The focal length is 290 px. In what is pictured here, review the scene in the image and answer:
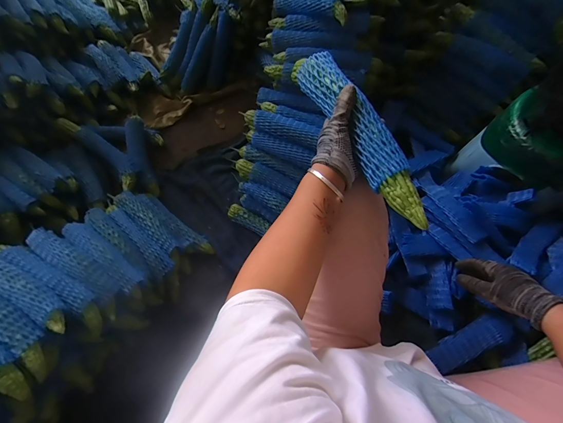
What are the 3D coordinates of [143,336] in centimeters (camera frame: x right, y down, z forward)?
(-35.3, 31.9, 73.5)

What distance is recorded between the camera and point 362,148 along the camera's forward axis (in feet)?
1.249

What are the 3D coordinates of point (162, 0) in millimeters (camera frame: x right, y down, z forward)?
(-500, -885, 1206)

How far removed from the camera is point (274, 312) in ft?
0.803

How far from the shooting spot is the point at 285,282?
293 millimetres

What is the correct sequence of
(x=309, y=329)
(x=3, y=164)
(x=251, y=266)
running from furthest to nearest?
(x=3, y=164)
(x=309, y=329)
(x=251, y=266)

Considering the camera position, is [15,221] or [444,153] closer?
[15,221]

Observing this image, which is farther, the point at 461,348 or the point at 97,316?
the point at 461,348

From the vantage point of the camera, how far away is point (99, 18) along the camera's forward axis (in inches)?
44.31

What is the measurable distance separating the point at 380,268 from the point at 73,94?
3.492 ft

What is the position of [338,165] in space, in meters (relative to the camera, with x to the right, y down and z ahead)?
(0.073, -0.059, 0.370)

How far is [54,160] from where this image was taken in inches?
33.13

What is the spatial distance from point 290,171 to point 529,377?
1.992 feet

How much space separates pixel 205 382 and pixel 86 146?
95.7 centimetres

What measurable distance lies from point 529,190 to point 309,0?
74.1 centimetres

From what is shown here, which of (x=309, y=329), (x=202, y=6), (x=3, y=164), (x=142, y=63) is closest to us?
(x=309, y=329)

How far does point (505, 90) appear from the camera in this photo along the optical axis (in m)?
0.848

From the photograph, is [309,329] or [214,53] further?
[214,53]

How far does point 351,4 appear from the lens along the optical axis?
2.348 feet

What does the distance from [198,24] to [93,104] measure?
0.463 m

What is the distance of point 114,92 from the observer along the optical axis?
1023mm

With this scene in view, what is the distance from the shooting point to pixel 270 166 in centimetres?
80.4

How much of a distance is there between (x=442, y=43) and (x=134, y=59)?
1.106 meters
